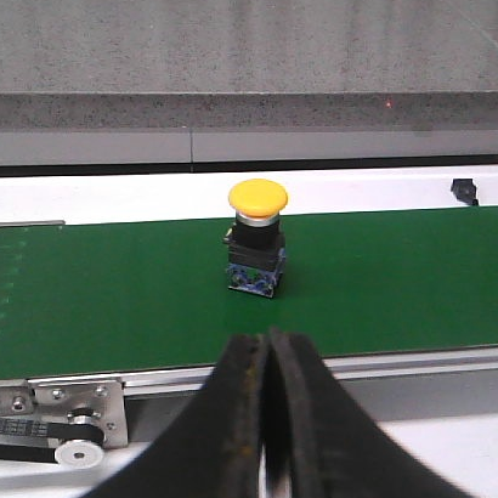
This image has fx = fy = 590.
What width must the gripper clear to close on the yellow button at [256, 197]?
about 0.037 metres
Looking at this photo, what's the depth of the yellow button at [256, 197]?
about 0.374 metres
